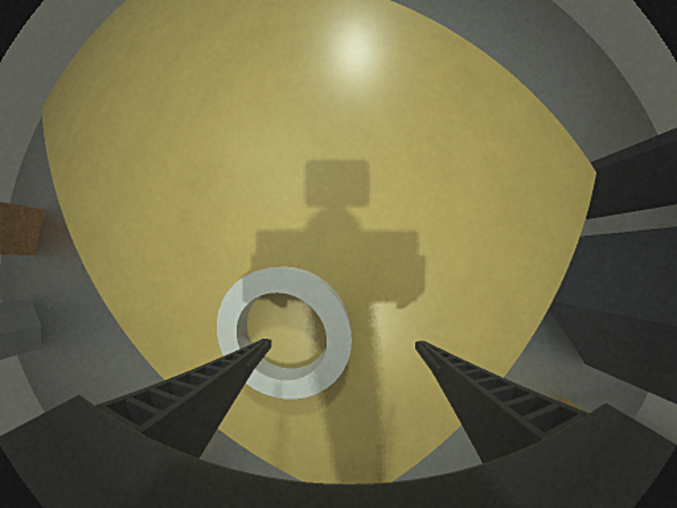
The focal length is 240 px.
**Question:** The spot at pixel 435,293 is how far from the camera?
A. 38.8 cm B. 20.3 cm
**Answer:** B

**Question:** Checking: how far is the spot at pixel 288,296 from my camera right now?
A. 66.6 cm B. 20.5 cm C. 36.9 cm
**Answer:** B

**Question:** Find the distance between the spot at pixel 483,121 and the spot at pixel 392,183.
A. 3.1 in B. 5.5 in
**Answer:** B

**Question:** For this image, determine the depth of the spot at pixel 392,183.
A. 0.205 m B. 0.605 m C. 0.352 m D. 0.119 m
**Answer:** A

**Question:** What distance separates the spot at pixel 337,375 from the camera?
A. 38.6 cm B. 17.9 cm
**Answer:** B

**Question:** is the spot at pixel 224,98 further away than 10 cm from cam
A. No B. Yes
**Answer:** B

